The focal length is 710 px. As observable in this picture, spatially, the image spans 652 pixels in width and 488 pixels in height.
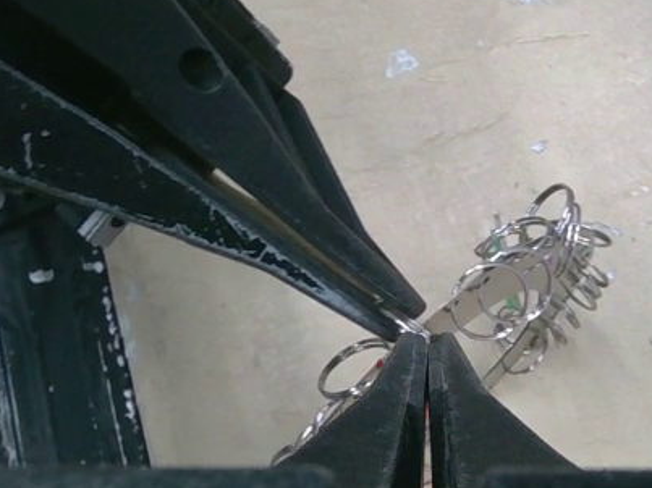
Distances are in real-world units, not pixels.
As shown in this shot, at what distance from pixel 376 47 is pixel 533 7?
3.25 inches

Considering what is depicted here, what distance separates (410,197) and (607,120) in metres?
0.101

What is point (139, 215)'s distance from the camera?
15.9cm

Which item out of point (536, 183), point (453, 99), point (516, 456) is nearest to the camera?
point (516, 456)

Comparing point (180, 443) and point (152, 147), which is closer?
point (152, 147)

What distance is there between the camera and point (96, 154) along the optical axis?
152mm

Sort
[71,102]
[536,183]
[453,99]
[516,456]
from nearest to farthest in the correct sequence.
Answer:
1. [516,456]
2. [71,102]
3. [536,183]
4. [453,99]

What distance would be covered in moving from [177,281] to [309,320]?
7.4cm

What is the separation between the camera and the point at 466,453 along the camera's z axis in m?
0.081

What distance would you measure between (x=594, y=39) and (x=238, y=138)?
24.4 centimetres

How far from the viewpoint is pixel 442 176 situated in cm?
33.8

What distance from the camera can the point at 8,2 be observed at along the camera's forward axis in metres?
0.138

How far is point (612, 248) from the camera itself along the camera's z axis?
0.991 feet

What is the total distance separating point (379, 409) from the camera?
0.098 m

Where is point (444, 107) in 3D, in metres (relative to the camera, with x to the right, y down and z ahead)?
(0.059, -0.068, 0.348)

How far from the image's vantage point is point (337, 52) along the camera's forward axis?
0.376 meters

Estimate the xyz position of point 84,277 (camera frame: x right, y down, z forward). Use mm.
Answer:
(-121, 17, 381)

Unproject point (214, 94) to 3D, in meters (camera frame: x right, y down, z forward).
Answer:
(-0.022, -0.031, 0.154)

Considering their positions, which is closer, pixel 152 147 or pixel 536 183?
pixel 152 147

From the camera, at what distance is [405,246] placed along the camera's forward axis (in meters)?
0.334

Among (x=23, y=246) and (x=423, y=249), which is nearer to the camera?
(x=423, y=249)

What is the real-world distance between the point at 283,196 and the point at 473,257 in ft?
0.582

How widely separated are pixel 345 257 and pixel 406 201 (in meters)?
0.176
